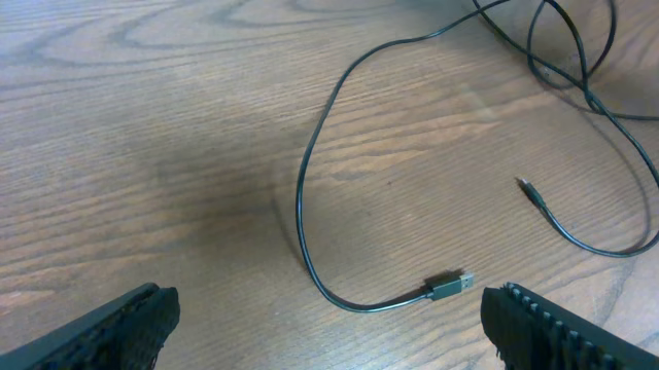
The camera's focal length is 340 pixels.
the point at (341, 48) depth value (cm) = 39.5
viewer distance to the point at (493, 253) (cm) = 30.8
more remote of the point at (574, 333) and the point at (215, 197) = point at (215, 197)
